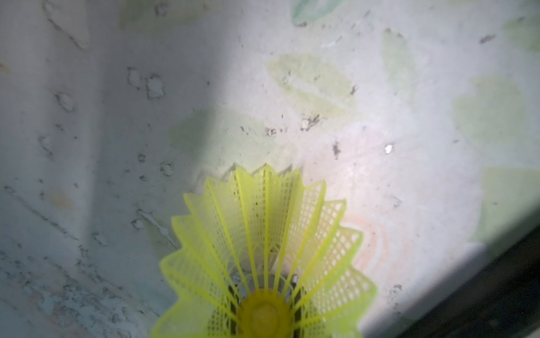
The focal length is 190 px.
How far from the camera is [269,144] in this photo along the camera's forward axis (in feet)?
0.258

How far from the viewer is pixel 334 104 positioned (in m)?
0.072

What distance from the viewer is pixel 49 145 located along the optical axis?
86 millimetres

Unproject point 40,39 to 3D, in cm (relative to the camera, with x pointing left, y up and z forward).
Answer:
(8.6, 5.1, 7.3)

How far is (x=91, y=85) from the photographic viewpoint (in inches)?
3.02

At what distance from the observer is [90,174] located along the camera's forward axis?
0.089 m

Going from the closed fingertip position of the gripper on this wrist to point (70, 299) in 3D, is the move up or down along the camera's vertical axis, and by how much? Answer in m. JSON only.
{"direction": "down", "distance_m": 0.019}

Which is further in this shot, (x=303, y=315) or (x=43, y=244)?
(x=43, y=244)

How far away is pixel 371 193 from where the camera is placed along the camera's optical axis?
0.081 m

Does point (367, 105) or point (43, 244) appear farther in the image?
point (43, 244)

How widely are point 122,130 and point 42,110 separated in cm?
3.6

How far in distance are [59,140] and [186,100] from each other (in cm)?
6.3

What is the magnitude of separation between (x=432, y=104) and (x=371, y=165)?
2.8 centimetres

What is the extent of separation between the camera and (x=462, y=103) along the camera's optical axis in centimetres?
6.8

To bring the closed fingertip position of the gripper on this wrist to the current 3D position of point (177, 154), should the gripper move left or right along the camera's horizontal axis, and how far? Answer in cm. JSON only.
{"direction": "left", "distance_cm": 3.8}

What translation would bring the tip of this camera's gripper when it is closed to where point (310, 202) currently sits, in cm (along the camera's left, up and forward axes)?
(-2.1, 4.1, -1.1)

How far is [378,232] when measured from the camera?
3.41 inches

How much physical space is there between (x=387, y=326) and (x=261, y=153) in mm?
112

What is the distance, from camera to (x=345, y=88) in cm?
7.0

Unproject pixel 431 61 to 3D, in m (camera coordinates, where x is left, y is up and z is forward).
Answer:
(-0.058, 0.038, 0.065)

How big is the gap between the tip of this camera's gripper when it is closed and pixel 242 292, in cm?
1.2

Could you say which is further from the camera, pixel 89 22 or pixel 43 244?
pixel 43 244

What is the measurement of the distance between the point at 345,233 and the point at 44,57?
0.142 meters

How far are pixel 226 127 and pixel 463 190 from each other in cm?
10.1

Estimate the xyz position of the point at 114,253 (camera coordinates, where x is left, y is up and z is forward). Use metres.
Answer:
(0.081, -0.037, 0.103)
